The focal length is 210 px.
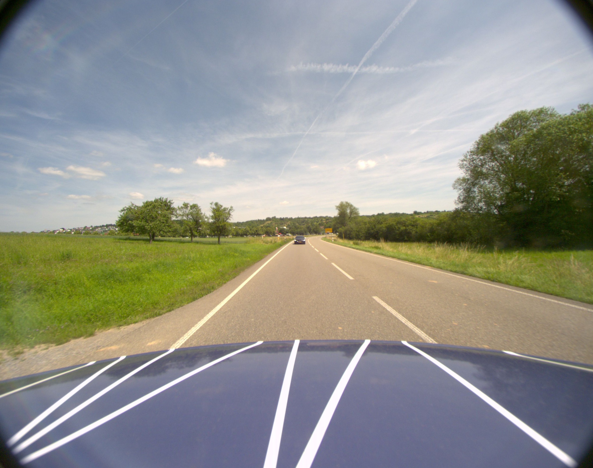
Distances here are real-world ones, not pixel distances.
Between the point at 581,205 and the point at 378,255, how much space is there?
795 inches

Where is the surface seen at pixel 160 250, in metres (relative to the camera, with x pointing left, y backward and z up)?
(9.85, -14.98, -1.05)

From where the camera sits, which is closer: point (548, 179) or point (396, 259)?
point (396, 259)

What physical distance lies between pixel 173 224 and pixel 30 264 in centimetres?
2892

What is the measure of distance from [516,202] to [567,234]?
5.00m

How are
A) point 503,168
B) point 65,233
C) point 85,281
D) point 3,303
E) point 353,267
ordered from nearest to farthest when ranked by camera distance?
point 3,303, point 85,281, point 353,267, point 503,168, point 65,233

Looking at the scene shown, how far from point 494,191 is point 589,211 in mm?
9939

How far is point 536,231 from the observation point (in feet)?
75.2

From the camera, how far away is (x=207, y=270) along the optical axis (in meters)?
10.0

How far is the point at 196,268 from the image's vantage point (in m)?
10.1

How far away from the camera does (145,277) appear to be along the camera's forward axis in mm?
7433

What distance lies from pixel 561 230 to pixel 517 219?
3.25 m

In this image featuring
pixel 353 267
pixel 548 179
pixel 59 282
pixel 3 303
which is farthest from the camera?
pixel 548 179

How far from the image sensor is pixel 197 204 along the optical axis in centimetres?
3358

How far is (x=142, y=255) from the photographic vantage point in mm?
11706

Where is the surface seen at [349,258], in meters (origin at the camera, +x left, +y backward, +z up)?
(-3.61, -14.55, -1.52)

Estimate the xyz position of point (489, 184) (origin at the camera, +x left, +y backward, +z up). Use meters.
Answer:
(-24.76, -26.93, 6.74)

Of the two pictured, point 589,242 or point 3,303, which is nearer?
point 3,303

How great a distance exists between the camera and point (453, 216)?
3074cm

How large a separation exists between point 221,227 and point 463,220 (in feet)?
113

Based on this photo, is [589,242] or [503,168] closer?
[589,242]

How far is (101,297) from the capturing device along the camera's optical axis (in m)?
5.47

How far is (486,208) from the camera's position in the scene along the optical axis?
2670 cm
